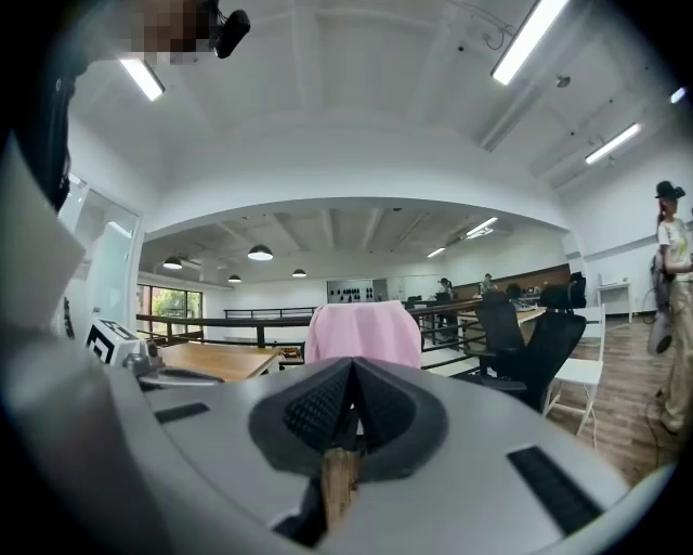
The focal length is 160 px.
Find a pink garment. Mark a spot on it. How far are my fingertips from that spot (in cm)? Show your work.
Where the fingertips would meet: pixel (342, 352), depth ≈ 10.7 cm
Pink garment: pixel (364, 332), depth ≈ 52.9 cm
Forward = object depth - fingertip depth = 52.9 - 10.7 = 42.2 cm
Right of the fingertips ≈ 4.6 cm
Down from the fingertips ≈ 13.6 cm
Distance = sqrt(forward^2 + right^2 + down^2) = sqrt(42.2^2 + 4.6^2 + 13.6^2) = 44.6 cm
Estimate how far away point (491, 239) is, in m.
4.602
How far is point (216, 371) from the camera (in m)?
0.684
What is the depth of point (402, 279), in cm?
620.7
